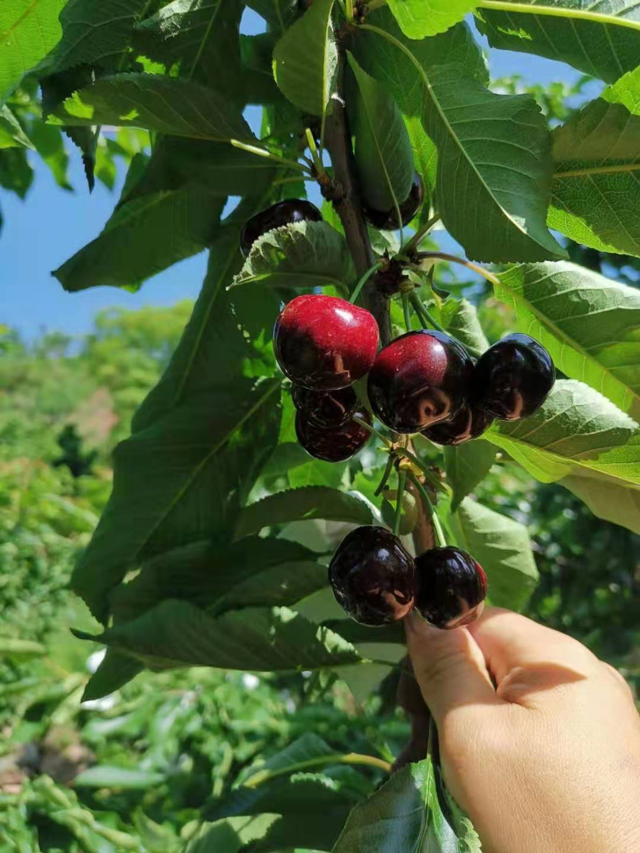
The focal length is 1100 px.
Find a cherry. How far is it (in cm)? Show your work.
Position in the image: (419, 380)
Edge pixels: (376, 416), (461, 346)
Size in the image = √((461 − 376)² + (416 − 346)²) = 110 px
Real size ≈ 2.5 cm
Depth = focal length × real size / size in the image = 1100 × 2.5 / 110 = 25.0 cm
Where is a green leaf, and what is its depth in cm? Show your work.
Position in the image: (193, 440)
Edge pixels: (101, 618), (244, 208)
Size in the image = √((244 − 101)² + (618 − 208)²) = 434 px
Real size ≈ 13.3 cm
Depth = focal length × real size / size in the image = 1100 × 13.3 / 434 = 33.7 cm
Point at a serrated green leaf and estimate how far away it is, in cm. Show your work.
Position in the image: (226, 640)
Edge pixels: (75, 632), (357, 653)
Size in the image = √((357 − 75)² + (653 − 632)²) = 283 px
Real size ≈ 7.9 cm
Depth = focal length × real size / size in the image = 1100 × 7.9 / 283 = 30.7 cm
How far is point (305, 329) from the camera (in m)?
0.245
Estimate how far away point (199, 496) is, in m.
0.339
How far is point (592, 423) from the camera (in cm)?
27.4
